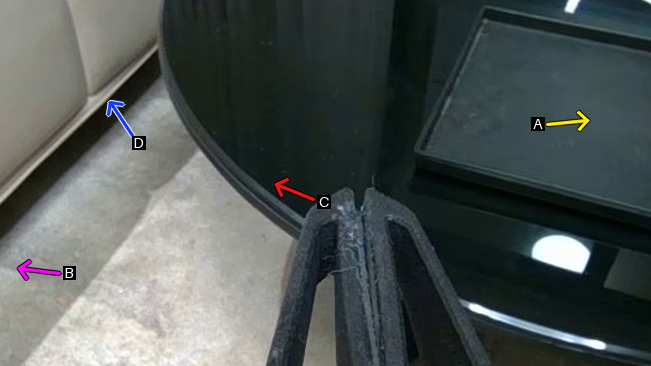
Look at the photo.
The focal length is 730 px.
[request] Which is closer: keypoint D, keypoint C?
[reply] Keypoint C
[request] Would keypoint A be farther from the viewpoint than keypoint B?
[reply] No
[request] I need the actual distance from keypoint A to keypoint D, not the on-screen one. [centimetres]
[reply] 99.6 cm
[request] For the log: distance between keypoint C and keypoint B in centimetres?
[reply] 69.4 cm
